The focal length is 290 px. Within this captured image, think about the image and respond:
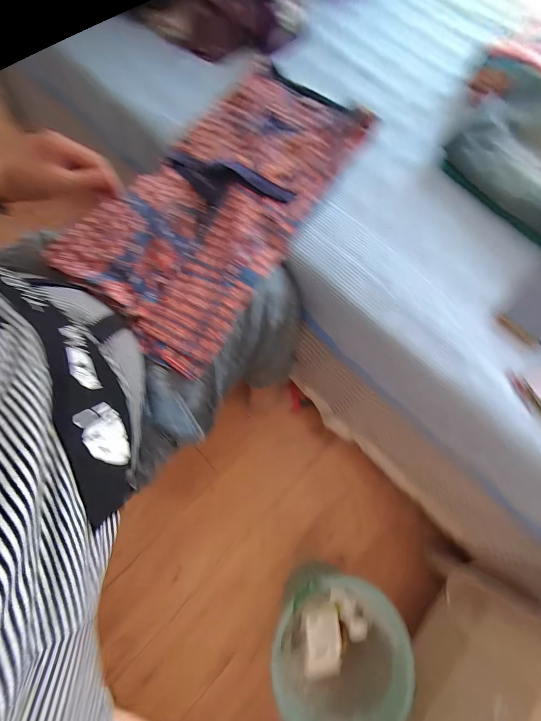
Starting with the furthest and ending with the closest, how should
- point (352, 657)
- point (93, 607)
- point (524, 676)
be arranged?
point (352, 657), point (524, 676), point (93, 607)

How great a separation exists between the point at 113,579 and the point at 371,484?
0.687m

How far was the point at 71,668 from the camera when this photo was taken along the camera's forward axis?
0.196m

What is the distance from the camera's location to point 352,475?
0.799 metres

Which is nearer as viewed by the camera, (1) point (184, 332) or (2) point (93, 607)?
(2) point (93, 607)

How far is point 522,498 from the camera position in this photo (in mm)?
446

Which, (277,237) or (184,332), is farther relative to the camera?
(277,237)

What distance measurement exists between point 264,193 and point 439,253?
1.085 ft

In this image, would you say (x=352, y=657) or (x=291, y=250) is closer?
(x=291, y=250)

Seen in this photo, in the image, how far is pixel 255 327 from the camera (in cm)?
46.3

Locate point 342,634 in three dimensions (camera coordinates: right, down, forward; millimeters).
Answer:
(152, 576, 612)

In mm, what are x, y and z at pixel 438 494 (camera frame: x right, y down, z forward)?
(353, 281, 612)

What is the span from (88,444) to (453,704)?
68.4 centimetres

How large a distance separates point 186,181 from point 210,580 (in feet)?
2.988

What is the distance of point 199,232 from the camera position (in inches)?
19.48

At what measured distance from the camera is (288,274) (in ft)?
1.599

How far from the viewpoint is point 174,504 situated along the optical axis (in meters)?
0.794

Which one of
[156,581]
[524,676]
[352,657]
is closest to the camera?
[524,676]

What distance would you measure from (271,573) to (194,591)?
19.9 cm

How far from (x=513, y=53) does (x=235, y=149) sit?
1.602 feet

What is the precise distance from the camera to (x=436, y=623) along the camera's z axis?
58.9 centimetres

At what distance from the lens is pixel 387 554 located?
73.2cm

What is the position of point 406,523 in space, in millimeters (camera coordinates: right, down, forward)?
(348, 416, 744)
